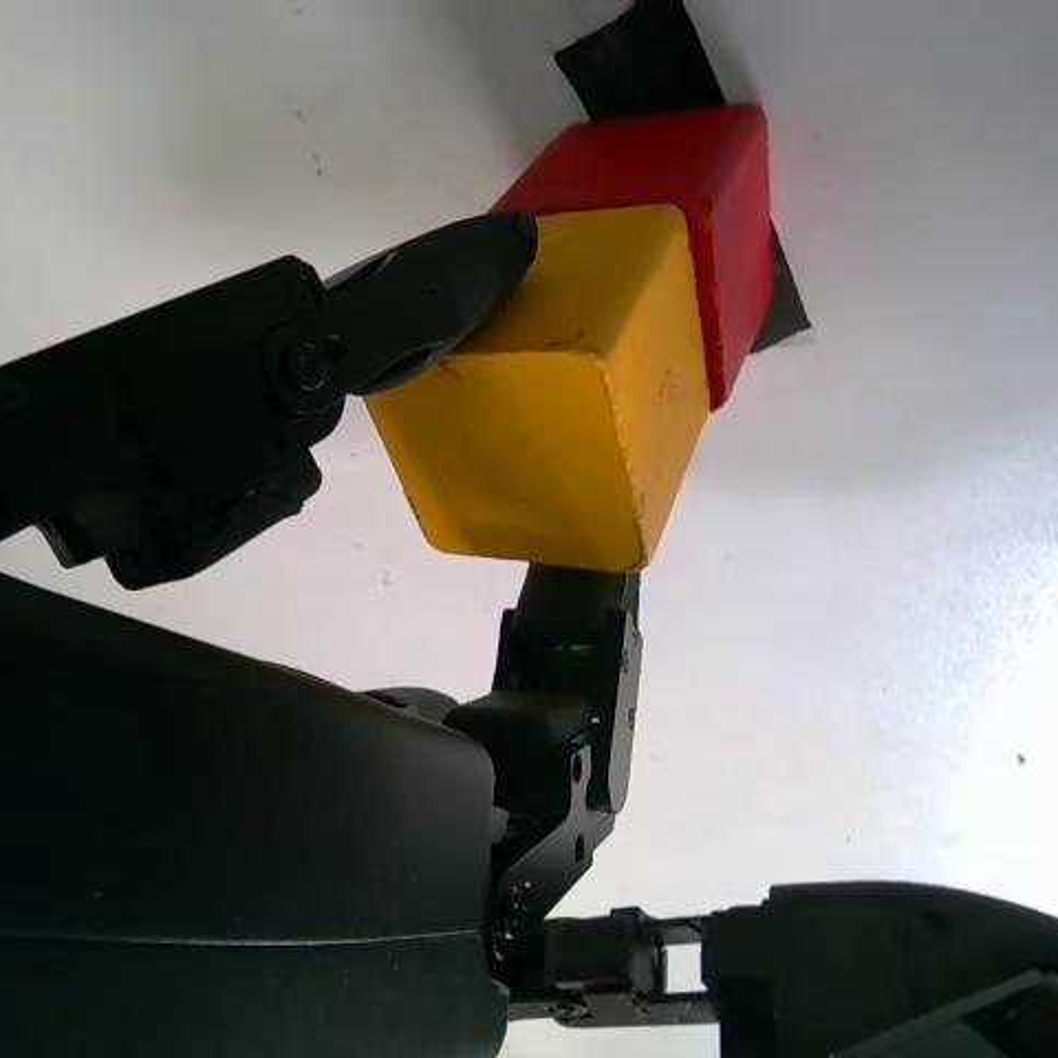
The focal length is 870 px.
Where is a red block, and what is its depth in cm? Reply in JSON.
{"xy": [699, 164], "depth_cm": 16.4}
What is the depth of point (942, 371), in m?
0.204
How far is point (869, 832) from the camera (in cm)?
33.3
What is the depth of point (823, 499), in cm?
24.3
